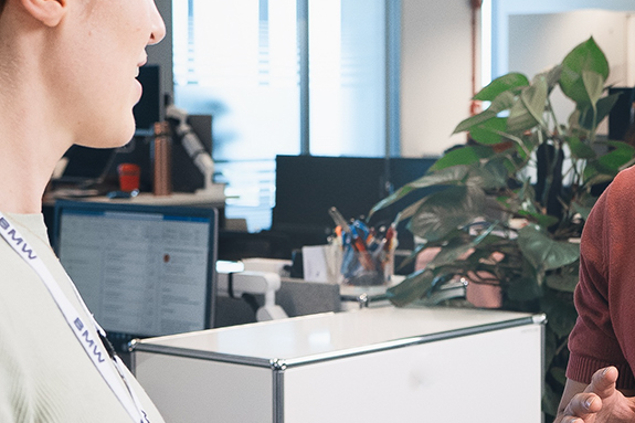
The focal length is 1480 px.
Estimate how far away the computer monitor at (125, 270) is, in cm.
288.3
